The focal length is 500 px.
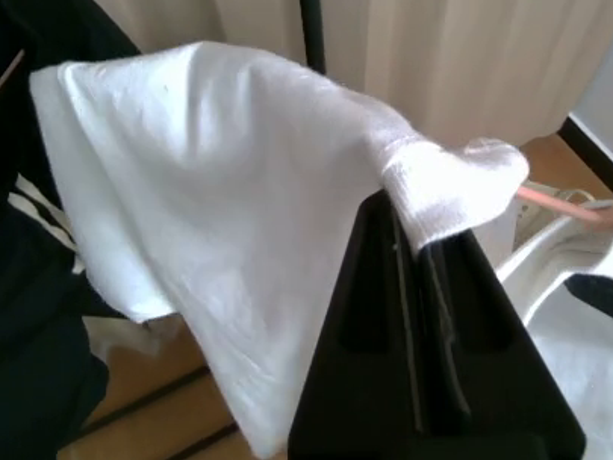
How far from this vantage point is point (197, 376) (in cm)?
126.1

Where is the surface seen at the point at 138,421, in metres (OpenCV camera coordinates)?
(-0.390, 0.452, 1.216)

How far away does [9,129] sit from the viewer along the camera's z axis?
43.8 centimetres

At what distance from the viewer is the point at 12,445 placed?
0.560 m

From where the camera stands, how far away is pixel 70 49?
0.491 metres

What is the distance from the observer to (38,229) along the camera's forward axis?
45.9 cm

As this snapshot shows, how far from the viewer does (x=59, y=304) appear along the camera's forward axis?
553 mm

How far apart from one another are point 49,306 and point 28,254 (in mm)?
91

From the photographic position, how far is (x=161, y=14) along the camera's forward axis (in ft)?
2.176

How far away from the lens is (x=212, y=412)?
1.214 m

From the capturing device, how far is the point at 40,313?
0.519 m

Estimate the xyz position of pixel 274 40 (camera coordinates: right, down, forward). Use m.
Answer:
(-0.046, -0.291, 0.757)

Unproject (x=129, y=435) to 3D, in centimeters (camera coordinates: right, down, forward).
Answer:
(-40.6, 47.8, 120.2)

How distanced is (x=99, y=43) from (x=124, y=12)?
144 mm

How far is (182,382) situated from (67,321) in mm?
704
